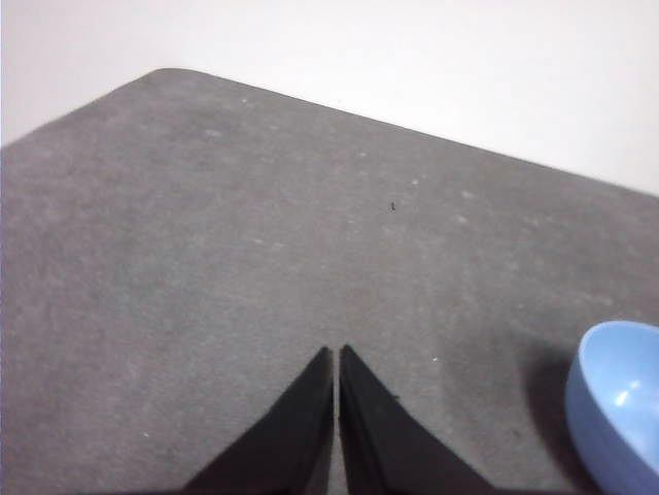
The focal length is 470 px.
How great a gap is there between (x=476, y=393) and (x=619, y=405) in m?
0.10

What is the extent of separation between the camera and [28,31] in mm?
660

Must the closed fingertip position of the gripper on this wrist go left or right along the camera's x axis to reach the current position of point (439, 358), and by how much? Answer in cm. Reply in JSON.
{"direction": "right", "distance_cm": 6.6}

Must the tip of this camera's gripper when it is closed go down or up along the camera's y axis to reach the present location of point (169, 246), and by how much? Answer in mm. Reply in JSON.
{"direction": "up", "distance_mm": 30}

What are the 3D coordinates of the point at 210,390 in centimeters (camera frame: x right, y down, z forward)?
(-6.6, 7.4, 24.4)

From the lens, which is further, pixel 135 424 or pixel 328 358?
pixel 135 424

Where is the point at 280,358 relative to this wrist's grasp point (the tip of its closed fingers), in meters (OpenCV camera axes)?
(-0.034, 0.035, 0.151)

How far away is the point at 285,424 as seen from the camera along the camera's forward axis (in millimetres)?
84

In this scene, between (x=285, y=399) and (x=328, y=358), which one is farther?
(x=328, y=358)

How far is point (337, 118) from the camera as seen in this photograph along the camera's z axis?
66.7cm

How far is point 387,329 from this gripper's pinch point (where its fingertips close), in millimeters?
200

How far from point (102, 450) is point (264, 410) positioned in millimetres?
75

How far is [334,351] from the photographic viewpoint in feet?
0.95

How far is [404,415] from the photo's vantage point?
8.7 centimetres

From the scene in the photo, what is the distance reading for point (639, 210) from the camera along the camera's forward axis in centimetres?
65.8

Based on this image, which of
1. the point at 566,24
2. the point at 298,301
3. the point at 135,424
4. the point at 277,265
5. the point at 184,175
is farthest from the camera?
the point at 566,24

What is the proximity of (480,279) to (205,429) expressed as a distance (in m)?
0.26

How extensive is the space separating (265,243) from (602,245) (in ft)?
1.27

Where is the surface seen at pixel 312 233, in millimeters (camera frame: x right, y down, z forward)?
(-21, -12, 396)

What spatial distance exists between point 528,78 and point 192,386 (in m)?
0.61

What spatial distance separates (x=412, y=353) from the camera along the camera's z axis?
30.5 centimetres

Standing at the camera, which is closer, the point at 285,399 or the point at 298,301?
the point at 285,399

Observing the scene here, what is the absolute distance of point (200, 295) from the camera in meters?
0.30

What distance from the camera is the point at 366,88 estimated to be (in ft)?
2.22

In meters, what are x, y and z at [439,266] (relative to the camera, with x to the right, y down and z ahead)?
(0.088, 0.016, 0.403)

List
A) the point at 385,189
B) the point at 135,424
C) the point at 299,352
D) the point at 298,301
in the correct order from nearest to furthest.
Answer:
the point at 135,424, the point at 299,352, the point at 298,301, the point at 385,189

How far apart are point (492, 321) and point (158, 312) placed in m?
0.24
